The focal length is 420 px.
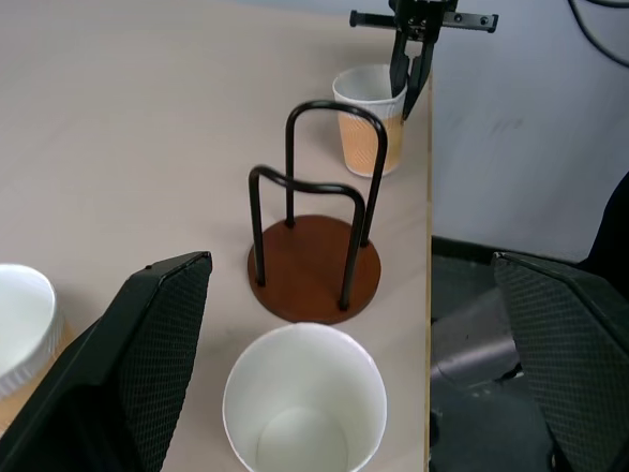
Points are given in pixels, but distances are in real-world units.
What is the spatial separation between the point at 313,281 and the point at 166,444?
0.25m

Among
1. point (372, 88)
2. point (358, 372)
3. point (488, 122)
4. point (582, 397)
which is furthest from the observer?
point (488, 122)

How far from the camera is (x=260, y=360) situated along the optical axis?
212 millimetres

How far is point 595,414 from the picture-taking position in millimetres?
69

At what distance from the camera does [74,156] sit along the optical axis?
16.56 inches

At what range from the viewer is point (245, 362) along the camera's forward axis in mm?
201

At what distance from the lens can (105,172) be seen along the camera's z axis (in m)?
0.41

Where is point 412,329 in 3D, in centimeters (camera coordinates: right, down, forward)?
(7.1, 6.8, 31.0)

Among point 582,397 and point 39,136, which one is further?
point 39,136

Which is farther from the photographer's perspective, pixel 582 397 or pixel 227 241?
pixel 227 241

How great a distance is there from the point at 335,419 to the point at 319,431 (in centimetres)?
1.4

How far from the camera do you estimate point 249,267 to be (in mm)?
332

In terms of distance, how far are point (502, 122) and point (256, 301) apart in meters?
0.80

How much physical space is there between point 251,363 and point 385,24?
0.32 m

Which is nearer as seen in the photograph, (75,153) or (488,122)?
(75,153)

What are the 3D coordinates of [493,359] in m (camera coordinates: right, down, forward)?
(0.179, 0.124, 0.427)

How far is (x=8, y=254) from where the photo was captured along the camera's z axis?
337mm

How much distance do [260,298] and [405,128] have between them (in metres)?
0.27

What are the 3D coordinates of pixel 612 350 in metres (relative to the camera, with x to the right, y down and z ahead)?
(0.046, 0.018, 0.065)

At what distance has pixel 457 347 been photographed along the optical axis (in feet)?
1.52

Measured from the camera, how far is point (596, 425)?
69mm

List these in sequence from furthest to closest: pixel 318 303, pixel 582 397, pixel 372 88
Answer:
1. pixel 372 88
2. pixel 318 303
3. pixel 582 397

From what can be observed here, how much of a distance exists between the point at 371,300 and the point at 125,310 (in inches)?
10.56
